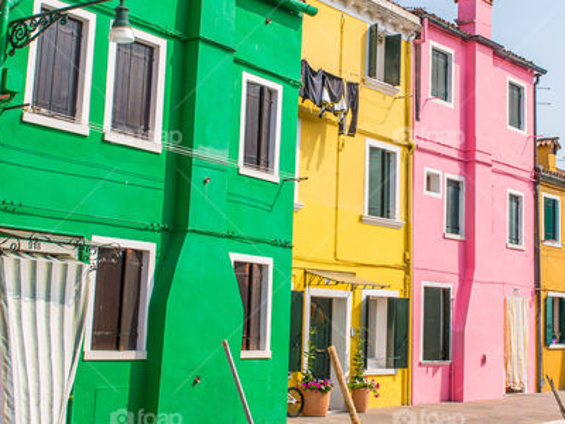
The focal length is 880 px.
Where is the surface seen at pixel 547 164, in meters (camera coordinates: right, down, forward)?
(7.82, -1.39, 25.20)

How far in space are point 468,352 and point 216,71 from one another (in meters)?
9.88

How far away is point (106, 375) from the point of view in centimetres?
1228

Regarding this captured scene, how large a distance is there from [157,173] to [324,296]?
508 centimetres

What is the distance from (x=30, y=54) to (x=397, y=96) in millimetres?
9506

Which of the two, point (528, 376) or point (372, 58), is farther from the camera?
point (528, 376)

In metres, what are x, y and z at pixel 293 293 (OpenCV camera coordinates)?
(0.23, 1.49, 16.42)

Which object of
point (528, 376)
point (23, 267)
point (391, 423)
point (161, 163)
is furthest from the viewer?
point (528, 376)

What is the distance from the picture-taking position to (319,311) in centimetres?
1691

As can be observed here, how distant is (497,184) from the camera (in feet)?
71.7

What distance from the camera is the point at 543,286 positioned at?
23296 mm

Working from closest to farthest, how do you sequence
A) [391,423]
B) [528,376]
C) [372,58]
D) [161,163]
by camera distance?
[161,163] < [391,423] < [372,58] < [528,376]

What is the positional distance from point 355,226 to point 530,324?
7.26 metres

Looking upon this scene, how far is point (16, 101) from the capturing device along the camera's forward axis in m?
11.5

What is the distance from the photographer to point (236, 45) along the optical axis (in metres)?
14.5

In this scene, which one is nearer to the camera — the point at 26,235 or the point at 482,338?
the point at 26,235

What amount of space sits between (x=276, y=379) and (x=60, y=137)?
206 inches

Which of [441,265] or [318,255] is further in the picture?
[441,265]

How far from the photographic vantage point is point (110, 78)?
12.6 m

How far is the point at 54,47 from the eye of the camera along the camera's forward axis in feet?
39.6

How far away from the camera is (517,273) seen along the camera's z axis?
879 inches

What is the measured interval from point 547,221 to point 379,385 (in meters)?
8.74

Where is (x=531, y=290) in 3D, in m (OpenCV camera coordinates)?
(6.63, 2.10, 22.86)
